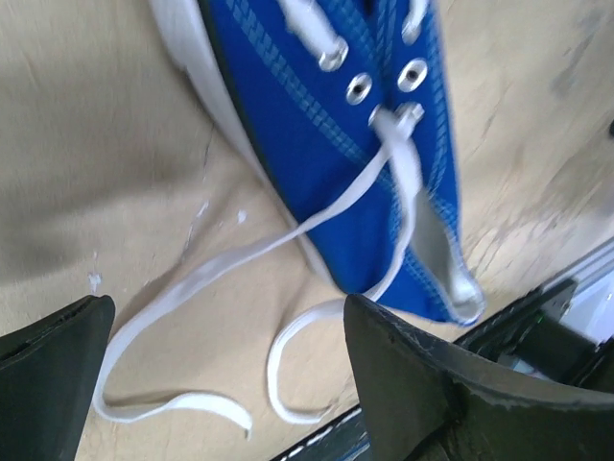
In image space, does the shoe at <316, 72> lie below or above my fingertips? Above.
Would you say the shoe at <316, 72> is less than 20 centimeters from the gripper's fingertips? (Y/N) Y.
